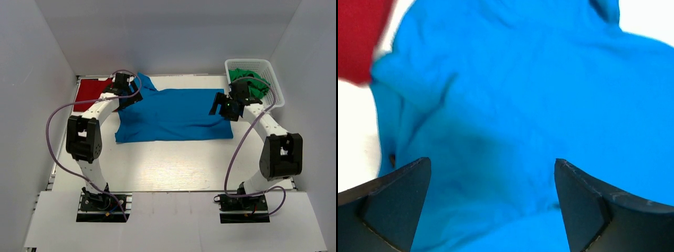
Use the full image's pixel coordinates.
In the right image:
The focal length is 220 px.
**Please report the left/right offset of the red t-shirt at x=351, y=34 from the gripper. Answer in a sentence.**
The left/right displacement of the red t-shirt at x=351, y=34 relative to the tool tip is 10.9 cm left.

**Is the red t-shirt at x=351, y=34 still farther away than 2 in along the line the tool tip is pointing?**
yes

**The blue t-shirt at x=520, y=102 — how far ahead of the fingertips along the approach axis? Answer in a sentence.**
For the fingertips to be even with the blue t-shirt at x=520, y=102, the arm must advance 10.2 cm.

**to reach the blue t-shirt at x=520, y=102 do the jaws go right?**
yes

